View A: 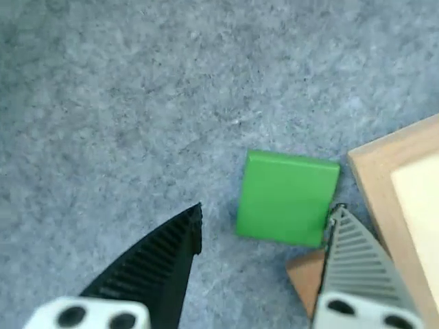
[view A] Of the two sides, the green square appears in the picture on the right.
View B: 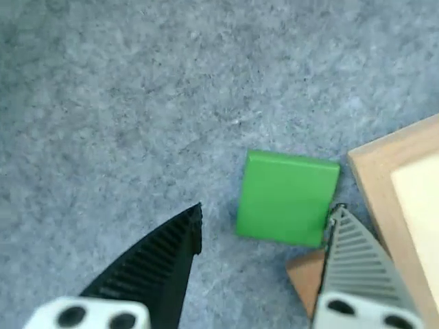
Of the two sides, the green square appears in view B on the right.
